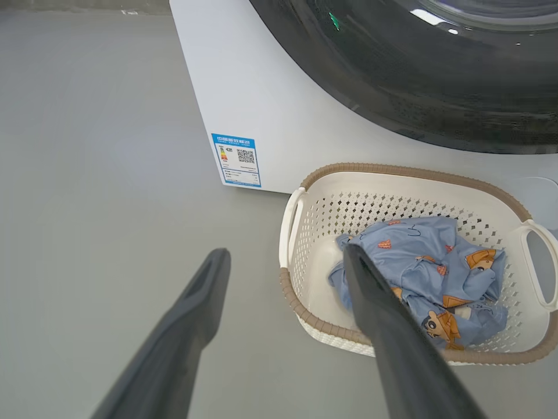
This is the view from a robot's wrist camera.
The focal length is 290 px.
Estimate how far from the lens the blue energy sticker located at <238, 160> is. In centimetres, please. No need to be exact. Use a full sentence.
The camera sees the blue energy sticker located at <238, 160> at a depth of 45 centimetres.

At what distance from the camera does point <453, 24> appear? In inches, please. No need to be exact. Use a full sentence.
Relative to the camera, point <453, 24> sits at a depth of 9 inches.

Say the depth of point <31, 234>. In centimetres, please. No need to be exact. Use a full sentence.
From the viewpoint of this photo, point <31, 234> is 48 centimetres away.

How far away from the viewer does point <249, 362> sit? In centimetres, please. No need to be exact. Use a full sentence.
Along the camera's viewing axis, point <249, 362> is 36 centimetres out.

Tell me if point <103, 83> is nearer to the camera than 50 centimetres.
no

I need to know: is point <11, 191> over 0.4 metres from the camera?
yes

